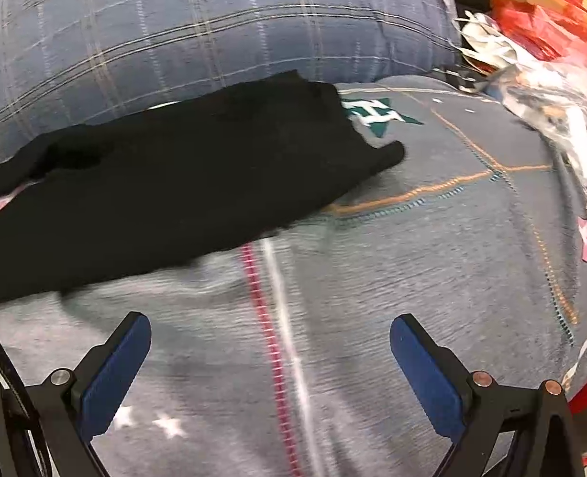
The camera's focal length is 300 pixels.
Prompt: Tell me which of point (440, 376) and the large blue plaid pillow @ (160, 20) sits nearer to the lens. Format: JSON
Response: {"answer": "point (440, 376)"}

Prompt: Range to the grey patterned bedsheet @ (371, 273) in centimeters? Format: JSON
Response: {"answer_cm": 16.8}

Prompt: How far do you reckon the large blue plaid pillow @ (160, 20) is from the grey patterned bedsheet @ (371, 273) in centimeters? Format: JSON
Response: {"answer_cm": 40.7}

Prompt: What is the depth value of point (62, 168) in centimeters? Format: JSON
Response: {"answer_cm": 21.7}

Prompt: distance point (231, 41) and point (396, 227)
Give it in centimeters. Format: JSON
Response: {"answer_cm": 34.3}

